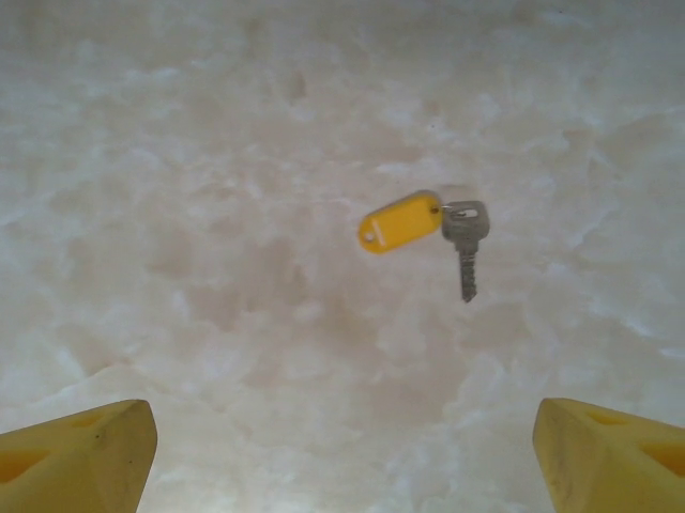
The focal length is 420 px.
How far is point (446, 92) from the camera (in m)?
0.234
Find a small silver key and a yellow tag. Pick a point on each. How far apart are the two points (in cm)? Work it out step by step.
Small silver key: at (465, 218), depth ≈ 23.2 cm
Yellow tag: at (408, 219), depth ≈ 23.4 cm
Difference in the image plane ≈ 3.1 cm
Depth difference = 23.4 - 23.2 = 0.2 cm
Distance = √(difference in the image plane² + depth difference²) = √(3.1² + 0.2²) = 3.1 cm
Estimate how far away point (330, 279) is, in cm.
24.3
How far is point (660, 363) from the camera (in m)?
0.217
